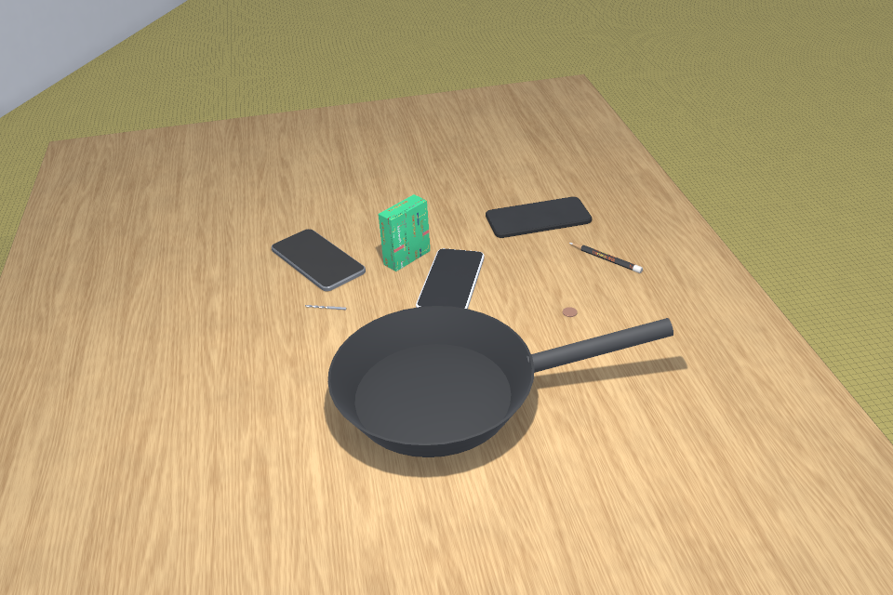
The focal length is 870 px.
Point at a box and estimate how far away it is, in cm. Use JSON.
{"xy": [405, 232], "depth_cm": 122.8}
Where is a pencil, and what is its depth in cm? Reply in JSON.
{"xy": [608, 257], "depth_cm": 124.0}
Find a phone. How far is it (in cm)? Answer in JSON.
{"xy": [451, 279], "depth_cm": 121.4}
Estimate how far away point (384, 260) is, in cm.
125.6
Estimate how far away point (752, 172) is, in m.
2.853
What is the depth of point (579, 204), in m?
1.356
